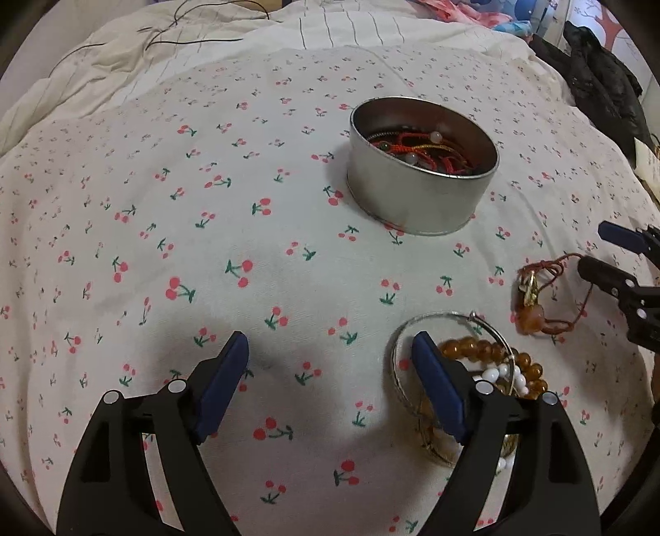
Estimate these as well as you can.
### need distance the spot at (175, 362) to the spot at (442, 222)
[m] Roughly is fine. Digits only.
0.17

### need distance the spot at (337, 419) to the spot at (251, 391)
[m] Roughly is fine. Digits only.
0.04

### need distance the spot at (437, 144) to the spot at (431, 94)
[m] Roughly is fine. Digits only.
0.13

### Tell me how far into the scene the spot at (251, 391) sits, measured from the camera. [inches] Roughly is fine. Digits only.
4

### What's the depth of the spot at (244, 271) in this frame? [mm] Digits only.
128

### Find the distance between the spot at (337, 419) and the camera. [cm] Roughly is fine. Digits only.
10

